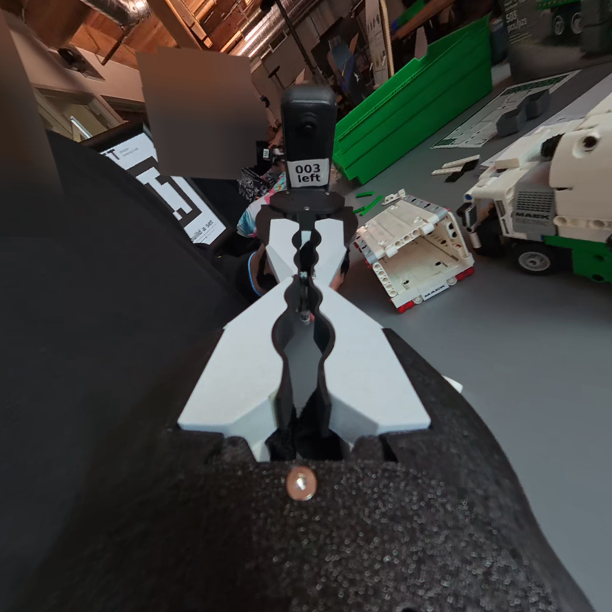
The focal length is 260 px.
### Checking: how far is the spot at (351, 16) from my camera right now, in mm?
3730 mm

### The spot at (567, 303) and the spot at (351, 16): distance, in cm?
552.9 cm

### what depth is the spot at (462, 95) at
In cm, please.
45.6 cm

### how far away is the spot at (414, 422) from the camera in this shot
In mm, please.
64 mm

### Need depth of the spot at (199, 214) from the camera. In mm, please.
644 mm

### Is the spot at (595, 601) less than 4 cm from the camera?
no

